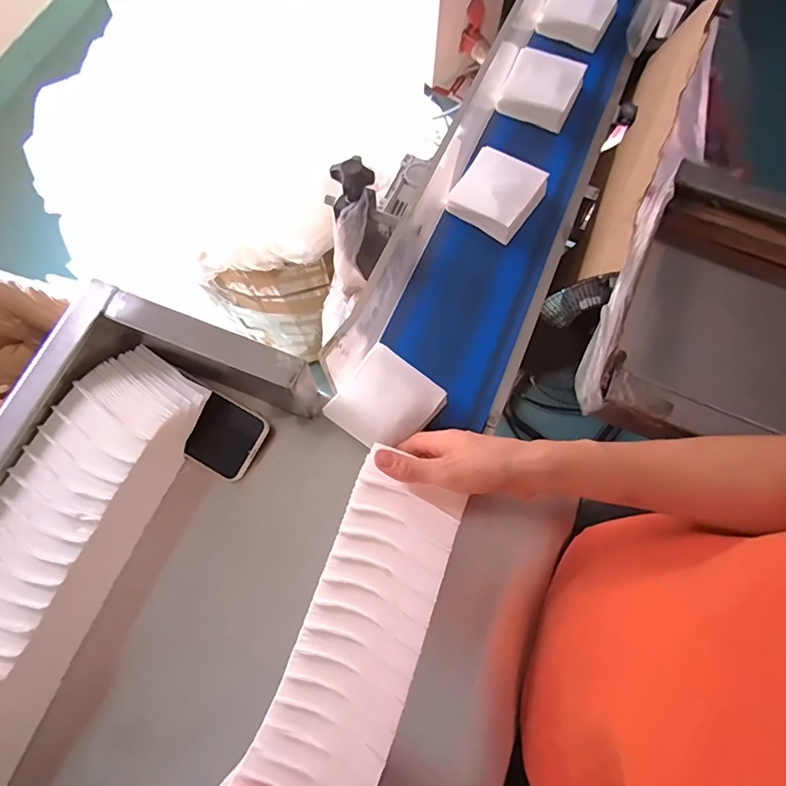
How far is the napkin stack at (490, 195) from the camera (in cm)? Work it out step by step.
Endpoints: (517, 159), (476, 228)
Real span ≈ 10.0 cm
Apparent span = √((517 − 476)² + (228 − 159)²) = 80 px
Focal length ≈ 490 px
Distance from the camera = focal length × real span / apparent span = 490 × 10.0 / 80 = 61.2 cm
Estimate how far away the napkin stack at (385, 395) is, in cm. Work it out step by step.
Endpoints: (416, 368), (357, 440)
Real span ≈ 9.5 cm
Apparent span = √((416 − 357)² + (440 − 368)²) = 93 px
Distance from the camera = focal length × real span / apparent span = 490 × 9.5 / 93 = 50.1 cm
